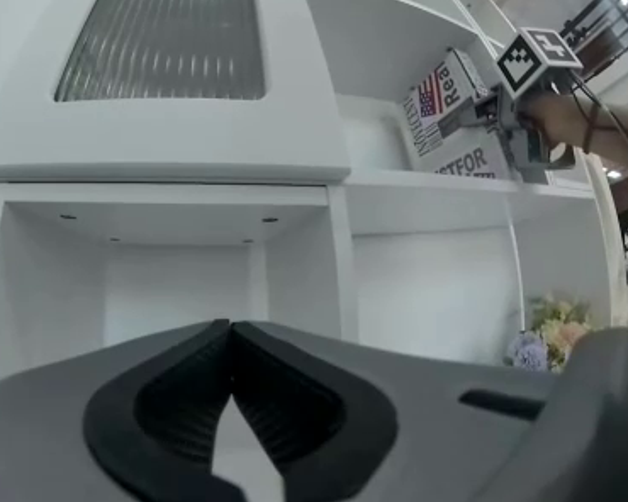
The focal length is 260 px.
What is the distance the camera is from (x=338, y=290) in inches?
7.61

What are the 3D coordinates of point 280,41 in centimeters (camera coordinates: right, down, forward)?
(-1.8, -18.8, 18.5)

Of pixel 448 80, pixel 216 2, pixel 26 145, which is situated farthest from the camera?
pixel 448 80

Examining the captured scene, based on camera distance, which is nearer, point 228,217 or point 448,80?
point 228,217

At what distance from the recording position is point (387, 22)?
0.349 meters

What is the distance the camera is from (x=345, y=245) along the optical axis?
0.200 metres

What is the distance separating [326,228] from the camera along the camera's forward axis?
0.206 m

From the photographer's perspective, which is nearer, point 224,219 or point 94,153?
point 94,153

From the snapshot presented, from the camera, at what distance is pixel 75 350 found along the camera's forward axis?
0.726 feet

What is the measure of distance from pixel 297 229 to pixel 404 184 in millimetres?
111

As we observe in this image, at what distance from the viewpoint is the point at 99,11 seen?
126 millimetres

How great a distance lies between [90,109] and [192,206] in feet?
0.363

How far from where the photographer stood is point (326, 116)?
0.620ft

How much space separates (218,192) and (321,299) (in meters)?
0.120

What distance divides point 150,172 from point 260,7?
8.22 inches

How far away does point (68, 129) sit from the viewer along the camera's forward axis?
0.112 m

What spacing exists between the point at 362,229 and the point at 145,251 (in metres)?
0.350

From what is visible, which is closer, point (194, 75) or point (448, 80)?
point (194, 75)

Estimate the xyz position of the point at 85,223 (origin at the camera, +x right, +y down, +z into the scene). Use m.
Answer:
(-0.212, -0.018, 0.179)

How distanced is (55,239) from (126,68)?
0.615 ft

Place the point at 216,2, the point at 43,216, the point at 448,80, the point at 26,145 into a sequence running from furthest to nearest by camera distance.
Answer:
the point at 448,80, the point at 216,2, the point at 43,216, the point at 26,145

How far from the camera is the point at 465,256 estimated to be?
602 mm

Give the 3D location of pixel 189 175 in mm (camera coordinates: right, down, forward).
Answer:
(-83, -51, 154)
